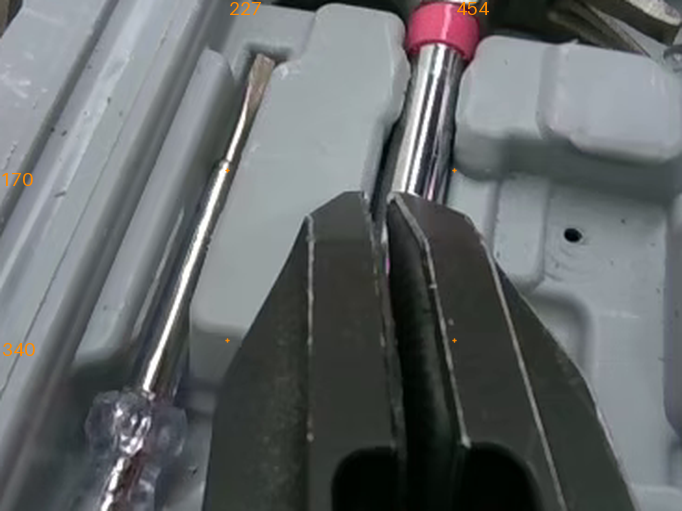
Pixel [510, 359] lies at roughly 6.5 cm from the camera.
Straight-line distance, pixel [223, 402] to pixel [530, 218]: 5.9 cm.
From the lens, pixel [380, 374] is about 6.3 cm away.
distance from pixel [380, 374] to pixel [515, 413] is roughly 1.2 cm
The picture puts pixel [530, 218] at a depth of 10.6 cm.
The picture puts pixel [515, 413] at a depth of 6.0 cm.
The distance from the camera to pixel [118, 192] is 10.4 cm.
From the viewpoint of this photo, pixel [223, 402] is 6.6 cm away.
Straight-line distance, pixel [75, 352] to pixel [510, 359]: 5.8 cm.
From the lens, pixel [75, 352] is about 9.5 cm away.
